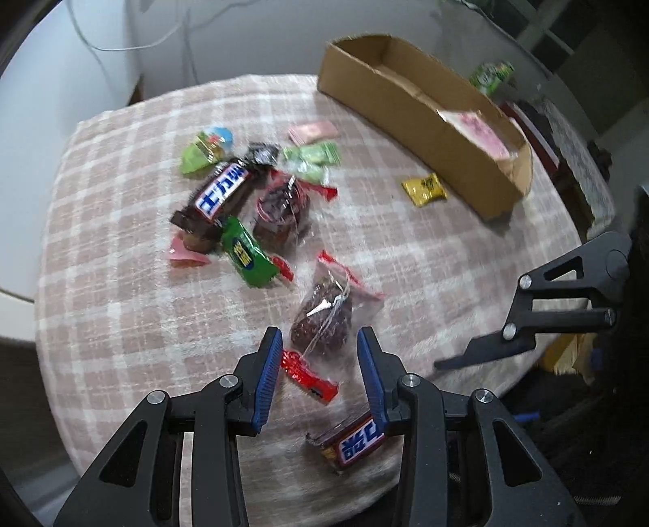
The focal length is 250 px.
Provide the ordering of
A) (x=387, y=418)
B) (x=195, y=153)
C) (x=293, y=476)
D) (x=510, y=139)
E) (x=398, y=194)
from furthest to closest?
(x=510, y=139) > (x=398, y=194) > (x=195, y=153) > (x=293, y=476) > (x=387, y=418)

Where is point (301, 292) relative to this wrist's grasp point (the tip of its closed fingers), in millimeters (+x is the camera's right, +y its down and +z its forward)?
(-12, -20, 35)

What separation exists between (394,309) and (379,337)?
24 mm

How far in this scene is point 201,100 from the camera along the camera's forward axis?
199 millimetres

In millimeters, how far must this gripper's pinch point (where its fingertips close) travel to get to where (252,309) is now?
50

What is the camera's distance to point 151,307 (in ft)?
0.46

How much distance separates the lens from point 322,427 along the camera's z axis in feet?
0.46

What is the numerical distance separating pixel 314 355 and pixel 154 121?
0.27 metres

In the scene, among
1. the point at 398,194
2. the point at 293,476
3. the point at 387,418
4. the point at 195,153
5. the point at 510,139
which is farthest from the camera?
the point at 510,139

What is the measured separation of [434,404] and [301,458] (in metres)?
0.12

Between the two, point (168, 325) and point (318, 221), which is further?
point (318, 221)

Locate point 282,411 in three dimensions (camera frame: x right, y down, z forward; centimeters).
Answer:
(-2.3, 9.1, 14.0)

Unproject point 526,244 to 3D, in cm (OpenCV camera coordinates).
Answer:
(26.5, -3.2, 23.6)

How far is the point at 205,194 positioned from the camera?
14.7cm

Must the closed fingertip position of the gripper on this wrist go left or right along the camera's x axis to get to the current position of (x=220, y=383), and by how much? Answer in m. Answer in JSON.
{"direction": "left", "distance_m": 0.033}

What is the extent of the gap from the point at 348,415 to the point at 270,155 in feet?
0.65

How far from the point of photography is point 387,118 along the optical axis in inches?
8.40

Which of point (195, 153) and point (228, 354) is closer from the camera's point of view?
point (228, 354)

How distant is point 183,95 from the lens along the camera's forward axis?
19.6cm

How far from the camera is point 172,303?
145mm

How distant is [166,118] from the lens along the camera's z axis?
185mm

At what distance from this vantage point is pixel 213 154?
0.17m

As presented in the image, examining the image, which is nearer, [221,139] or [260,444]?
[260,444]

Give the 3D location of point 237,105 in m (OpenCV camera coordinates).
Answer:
(-0.084, -0.168, 0.205)

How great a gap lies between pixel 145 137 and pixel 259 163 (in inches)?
5.40

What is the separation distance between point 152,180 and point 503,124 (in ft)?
1.42

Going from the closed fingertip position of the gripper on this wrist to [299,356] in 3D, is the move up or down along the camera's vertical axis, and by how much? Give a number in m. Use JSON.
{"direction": "down", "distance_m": 0.018}
